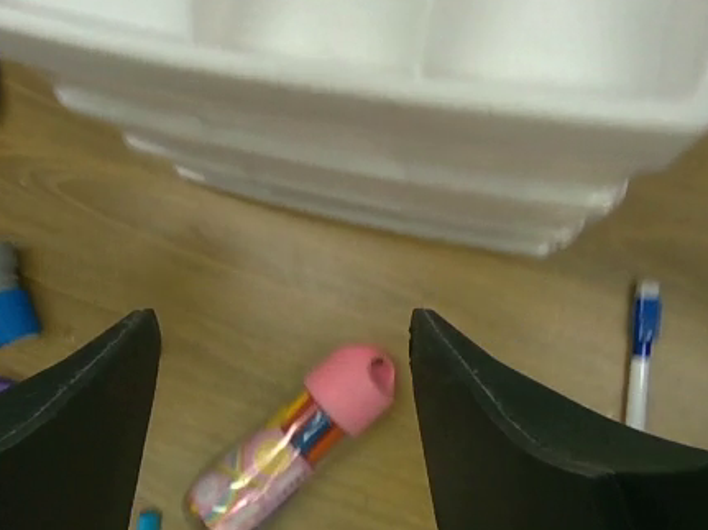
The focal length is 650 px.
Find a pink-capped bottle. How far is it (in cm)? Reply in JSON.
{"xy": [349, 389], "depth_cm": 33.4}
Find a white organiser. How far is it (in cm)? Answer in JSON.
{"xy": [422, 40], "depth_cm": 18.3}
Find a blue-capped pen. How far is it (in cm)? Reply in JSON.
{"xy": [649, 296], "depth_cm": 34.0}
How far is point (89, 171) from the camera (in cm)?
42.8
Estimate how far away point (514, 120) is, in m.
0.161
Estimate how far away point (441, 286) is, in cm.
37.3
